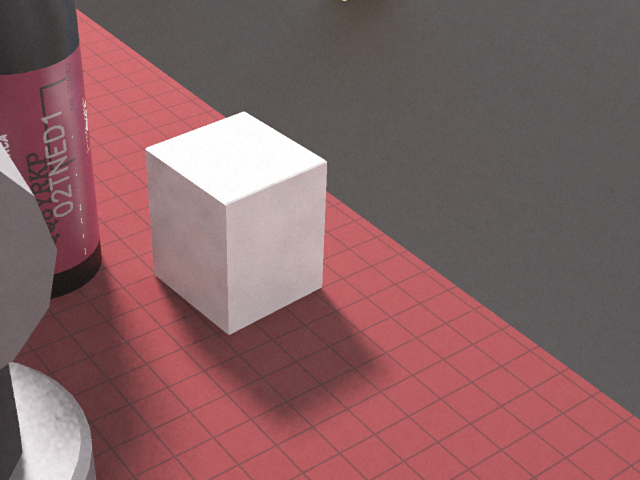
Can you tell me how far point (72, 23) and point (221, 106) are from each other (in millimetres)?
2241

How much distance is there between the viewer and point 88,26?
2.732 feet

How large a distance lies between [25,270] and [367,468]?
7.68 inches

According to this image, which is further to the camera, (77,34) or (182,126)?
(182,126)

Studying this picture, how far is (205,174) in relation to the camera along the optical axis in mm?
510

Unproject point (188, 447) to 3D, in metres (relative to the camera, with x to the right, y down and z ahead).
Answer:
(-0.058, 0.091, 0.472)

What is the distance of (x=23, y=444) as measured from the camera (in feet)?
1.39

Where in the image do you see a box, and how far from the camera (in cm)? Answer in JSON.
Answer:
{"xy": [237, 219], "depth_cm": 50.0}

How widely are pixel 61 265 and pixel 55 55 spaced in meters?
0.11

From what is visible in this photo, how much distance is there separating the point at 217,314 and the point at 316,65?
8.037 ft

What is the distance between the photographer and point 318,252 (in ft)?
1.81

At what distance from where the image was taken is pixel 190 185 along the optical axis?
50.8 centimetres

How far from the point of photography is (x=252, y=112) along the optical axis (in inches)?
106.24

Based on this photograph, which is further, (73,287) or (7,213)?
(73,287)

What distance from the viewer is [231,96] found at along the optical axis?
2.77 m

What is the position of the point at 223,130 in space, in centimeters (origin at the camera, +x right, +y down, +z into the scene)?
(-4.9, -5.5, 54.6)

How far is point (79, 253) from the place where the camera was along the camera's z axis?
21.74 inches

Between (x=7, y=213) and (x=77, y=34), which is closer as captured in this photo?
(x=7, y=213)
